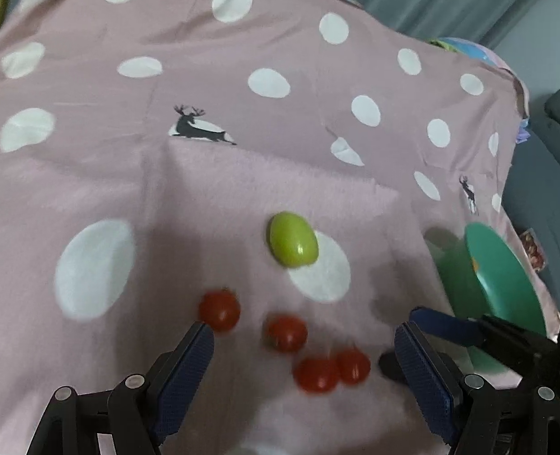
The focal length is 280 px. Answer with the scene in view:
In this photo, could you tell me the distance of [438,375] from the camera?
6.7 cm

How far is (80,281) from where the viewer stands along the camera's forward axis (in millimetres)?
142

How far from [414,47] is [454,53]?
0.474 feet

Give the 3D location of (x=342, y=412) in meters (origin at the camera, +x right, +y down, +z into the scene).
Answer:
(0.044, 0.136, 0.168)

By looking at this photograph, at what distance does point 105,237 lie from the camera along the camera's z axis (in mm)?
157

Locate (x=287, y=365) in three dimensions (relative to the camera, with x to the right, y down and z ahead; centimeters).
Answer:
(0.4, 9.7, 17.8)

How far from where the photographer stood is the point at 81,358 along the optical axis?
116 millimetres

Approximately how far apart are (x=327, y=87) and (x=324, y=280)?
0.372 m

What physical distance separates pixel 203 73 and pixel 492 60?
2.641 ft

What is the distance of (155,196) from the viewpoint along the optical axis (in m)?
0.185

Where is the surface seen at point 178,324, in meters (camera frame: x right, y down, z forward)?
(-0.067, 0.061, 0.163)

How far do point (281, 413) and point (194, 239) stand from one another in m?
0.140

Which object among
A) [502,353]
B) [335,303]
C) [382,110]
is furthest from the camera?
[382,110]

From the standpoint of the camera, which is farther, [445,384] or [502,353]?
[502,353]

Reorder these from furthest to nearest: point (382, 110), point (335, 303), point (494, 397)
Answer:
point (382, 110) → point (335, 303) → point (494, 397)

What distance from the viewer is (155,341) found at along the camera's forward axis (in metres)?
0.138

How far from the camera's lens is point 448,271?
26.3 cm

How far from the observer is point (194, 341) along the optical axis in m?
0.096

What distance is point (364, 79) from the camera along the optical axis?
0.480m

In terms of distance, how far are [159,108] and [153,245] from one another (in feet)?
0.653

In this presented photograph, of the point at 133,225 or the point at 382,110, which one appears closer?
the point at 133,225

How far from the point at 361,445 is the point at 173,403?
0.166 m

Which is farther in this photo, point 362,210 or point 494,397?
point 362,210
